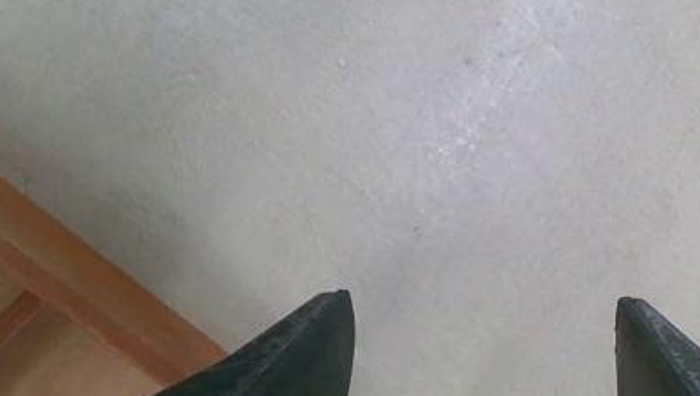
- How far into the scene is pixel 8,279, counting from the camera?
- 9.7 in
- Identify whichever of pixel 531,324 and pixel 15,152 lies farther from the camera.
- pixel 531,324
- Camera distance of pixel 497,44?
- 10.7 in
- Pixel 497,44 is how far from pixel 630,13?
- 2.3 in
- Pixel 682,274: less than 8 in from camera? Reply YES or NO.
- NO
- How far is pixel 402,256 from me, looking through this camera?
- 10.9 in
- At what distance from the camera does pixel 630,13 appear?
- 11.1 in
